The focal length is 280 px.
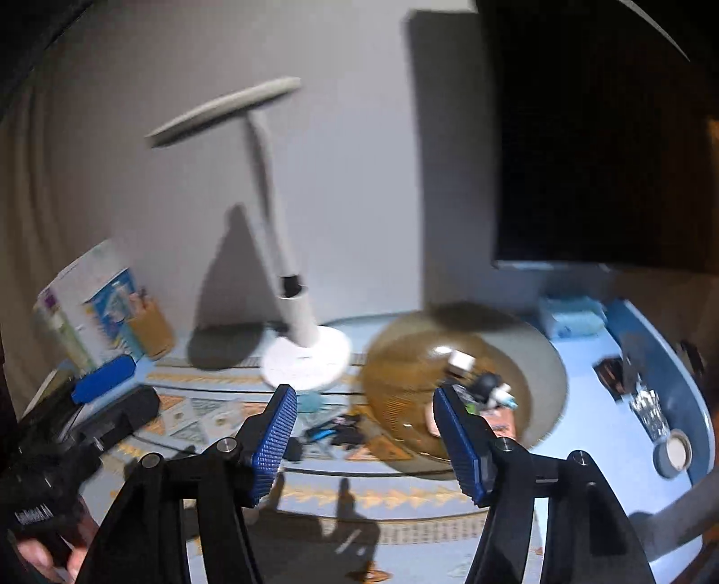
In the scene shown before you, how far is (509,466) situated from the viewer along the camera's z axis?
0.209 ft

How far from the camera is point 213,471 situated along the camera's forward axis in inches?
2.50

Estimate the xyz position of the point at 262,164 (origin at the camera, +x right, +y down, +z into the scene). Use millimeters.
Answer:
(-130, -199, 304)

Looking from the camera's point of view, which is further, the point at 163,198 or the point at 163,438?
the point at 163,198

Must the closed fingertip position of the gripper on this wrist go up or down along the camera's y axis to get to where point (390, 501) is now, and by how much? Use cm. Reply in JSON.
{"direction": "down", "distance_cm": 16.9}

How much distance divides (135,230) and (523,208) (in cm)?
71.7

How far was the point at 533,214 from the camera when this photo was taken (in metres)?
0.285

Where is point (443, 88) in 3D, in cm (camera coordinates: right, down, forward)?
(11.6, -32.7, 28.2)

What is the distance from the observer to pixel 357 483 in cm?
28.1

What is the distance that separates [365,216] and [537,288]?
1.150ft

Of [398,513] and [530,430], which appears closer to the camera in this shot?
[398,513]

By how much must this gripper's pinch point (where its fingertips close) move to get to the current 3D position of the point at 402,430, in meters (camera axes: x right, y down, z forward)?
(0.046, 0.099, 0.180)

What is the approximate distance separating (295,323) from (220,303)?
21.5 centimetres

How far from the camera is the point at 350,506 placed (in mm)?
258

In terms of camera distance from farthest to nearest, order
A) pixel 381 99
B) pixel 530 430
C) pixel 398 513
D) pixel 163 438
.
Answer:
pixel 163 438 → pixel 381 99 → pixel 530 430 → pixel 398 513

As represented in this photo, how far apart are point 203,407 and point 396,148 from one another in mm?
513

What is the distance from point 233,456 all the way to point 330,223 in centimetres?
40.2

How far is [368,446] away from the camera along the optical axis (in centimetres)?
32.3

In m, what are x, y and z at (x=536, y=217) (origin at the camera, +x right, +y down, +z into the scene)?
(0.222, -0.127, 0.285)

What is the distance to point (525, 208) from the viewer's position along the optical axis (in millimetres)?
281

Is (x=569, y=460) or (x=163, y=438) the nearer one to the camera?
(x=569, y=460)

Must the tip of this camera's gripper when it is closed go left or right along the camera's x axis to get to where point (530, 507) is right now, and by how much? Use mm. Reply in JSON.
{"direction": "right", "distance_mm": 41}

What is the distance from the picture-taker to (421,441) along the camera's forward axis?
319 millimetres

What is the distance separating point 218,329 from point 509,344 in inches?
22.89

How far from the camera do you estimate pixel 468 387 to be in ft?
1.169

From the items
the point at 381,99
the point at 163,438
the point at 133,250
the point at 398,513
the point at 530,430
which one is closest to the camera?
the point at 398,513

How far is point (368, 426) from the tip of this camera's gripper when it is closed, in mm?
245
